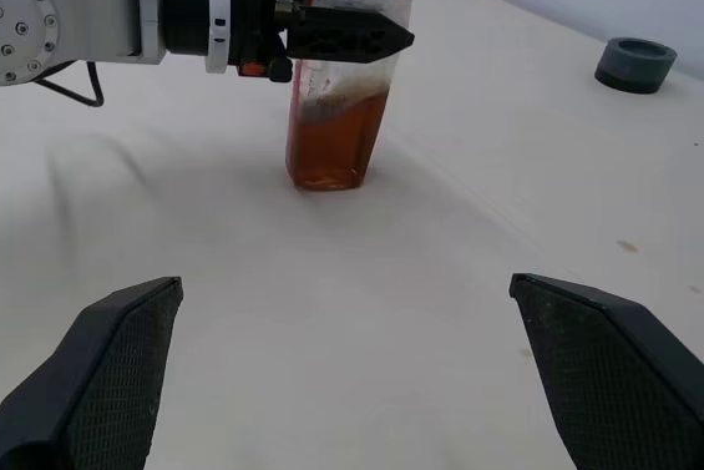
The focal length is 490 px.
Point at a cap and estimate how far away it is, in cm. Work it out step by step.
Position in the image: (636, 65)
Endpoints: (603, 54), (665, 75)
Span in the image = √((665 − 603)² + (75 − 54)²) = 65 px
Real span ≈ 6.0 cm
Depth = focal length × real span ÷ span in the image = 490 × 6.0 ÷ 65 = 45.2 cm
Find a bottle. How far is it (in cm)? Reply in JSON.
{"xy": [339, 99], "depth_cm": 29.8}
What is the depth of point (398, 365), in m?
0.236
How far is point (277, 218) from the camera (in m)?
0.320
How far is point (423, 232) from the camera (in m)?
0.313
